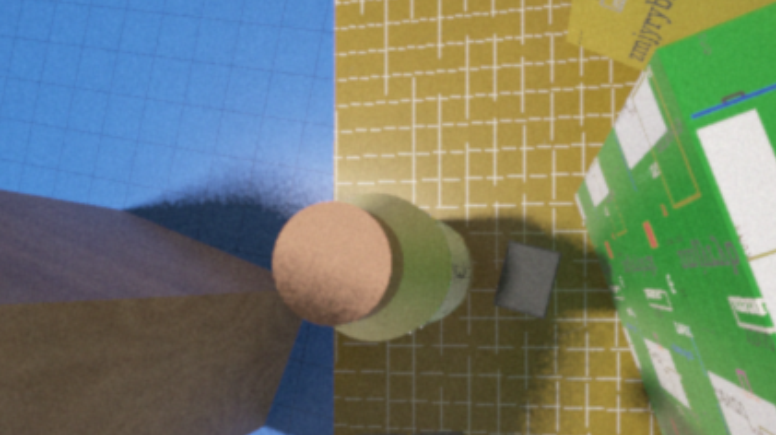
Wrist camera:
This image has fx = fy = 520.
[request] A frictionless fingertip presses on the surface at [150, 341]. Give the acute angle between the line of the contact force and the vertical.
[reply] 90°
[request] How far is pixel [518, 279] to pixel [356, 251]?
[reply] 0.06 metres
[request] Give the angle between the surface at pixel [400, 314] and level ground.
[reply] 67°
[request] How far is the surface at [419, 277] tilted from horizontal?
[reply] 67°
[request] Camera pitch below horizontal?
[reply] 73°
